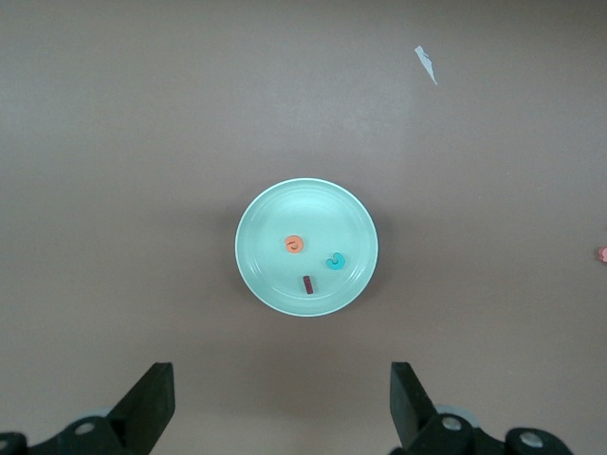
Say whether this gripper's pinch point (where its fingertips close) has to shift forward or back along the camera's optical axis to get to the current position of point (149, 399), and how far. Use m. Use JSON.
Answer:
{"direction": "back", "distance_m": 0.037}

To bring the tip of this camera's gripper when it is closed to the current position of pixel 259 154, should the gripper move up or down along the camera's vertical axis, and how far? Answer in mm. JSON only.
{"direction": "up", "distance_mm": 170}

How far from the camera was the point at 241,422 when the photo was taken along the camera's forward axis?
59.4 centimetres

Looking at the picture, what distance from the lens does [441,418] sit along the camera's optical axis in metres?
0.107

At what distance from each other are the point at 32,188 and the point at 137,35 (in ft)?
0.874

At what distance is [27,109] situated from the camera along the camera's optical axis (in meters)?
0.508

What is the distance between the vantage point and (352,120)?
49.7 cm

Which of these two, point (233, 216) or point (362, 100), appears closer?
point (362, 100)

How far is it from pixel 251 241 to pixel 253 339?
158 mm

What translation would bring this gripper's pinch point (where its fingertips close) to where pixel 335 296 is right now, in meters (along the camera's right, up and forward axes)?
(0.052, -0.031, 0.368)

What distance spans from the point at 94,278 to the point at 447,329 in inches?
21.24

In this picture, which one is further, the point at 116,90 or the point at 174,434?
the point at 174,434

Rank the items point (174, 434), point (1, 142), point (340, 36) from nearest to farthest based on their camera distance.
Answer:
1. point (340, 36)
2. point (1, 142)
3. point (174, 434)

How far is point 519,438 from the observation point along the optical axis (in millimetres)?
96

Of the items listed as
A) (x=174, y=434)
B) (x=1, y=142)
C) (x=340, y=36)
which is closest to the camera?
(x=340, y=36)

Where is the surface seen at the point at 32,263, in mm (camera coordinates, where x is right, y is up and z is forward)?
(-415, -49, 552)

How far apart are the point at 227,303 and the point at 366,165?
0.289 m

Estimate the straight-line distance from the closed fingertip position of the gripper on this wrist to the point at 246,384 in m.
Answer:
0.462

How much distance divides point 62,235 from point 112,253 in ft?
0.258

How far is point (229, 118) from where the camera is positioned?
0.501 meters

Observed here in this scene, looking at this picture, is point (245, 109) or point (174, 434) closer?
point (245, 109)

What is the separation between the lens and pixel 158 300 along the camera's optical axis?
1.829 feet

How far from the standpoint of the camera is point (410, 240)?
1.729 ft

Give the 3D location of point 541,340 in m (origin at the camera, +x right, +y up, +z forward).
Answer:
(0.355, -0.165, 0.551)

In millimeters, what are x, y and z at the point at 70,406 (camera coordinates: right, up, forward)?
(-387, -287, 598)

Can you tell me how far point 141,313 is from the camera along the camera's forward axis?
0.562 m

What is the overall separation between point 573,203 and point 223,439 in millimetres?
644
